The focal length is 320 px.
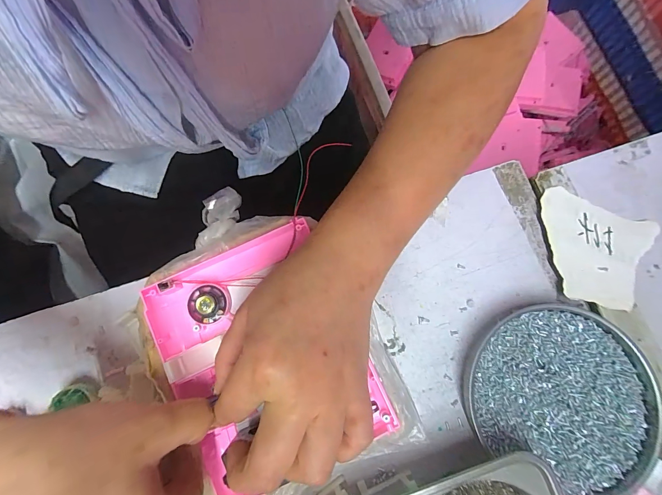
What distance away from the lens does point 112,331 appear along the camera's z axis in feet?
0.88

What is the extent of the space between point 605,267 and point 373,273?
0.21m

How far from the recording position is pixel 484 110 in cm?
22.6

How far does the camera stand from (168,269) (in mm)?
244

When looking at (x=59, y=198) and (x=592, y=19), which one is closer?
(x=59, y=198)

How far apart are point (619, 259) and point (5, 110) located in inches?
17.44

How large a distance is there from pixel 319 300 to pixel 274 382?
0.158 ft

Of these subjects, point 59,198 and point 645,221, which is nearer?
point 645,221

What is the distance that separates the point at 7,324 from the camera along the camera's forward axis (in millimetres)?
269

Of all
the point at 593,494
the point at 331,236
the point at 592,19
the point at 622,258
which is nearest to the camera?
the point at 331,236

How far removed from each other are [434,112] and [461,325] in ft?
0.56

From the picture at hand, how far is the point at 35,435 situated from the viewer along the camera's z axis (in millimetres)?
131

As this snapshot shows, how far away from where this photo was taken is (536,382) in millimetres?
255

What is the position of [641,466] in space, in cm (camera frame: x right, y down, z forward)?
(22.5, 15.9, 23.4)

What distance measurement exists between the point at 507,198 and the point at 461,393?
0.18 meters

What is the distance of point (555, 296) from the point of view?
10.90 inches

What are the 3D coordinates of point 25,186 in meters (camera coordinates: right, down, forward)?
(-0.558, -0.111, 0.581)

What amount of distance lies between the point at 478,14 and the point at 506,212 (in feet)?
0.52

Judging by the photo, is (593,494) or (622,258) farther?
(622,258)

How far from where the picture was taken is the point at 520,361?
0.851 ft

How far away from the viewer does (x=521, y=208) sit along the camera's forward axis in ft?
0.96

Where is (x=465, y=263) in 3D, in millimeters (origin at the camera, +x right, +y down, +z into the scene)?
(117, 14, 282)

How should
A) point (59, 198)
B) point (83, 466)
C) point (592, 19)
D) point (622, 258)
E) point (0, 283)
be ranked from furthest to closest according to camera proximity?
point (592, 19) > point (0, 283) > point (59, 198) > point (622, 258) > point (83, 466)
